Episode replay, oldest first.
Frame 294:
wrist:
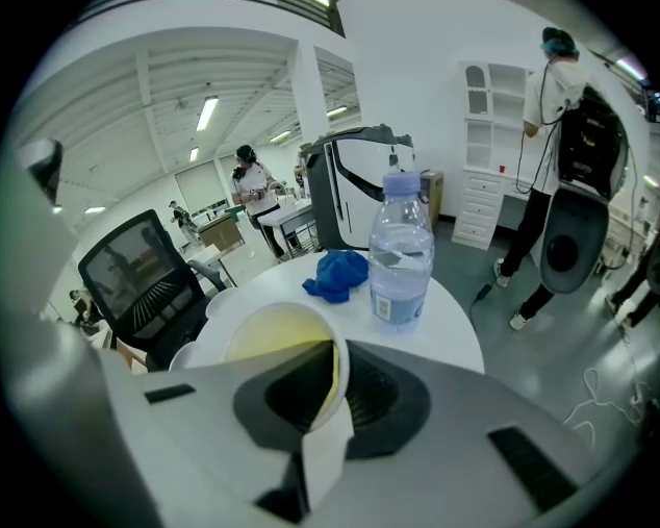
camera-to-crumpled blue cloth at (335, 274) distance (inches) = 10.5
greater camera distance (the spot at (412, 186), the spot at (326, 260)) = spot at (326, 260)
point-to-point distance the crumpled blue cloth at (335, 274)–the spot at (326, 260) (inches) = 2.5
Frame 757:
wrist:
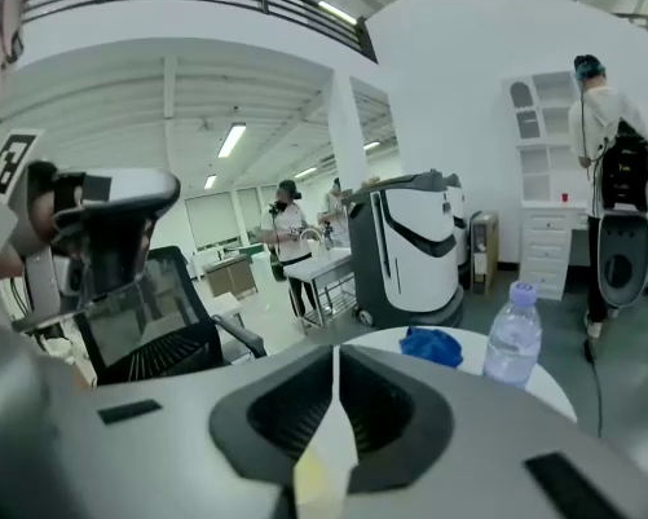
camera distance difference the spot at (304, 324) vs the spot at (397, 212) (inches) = 42.0
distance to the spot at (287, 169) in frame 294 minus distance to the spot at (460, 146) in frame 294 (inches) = 151.0
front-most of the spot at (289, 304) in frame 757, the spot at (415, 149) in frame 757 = spot at (415, 149) in frame 757
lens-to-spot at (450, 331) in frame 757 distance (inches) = 14.5
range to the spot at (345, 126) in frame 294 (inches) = 144.0
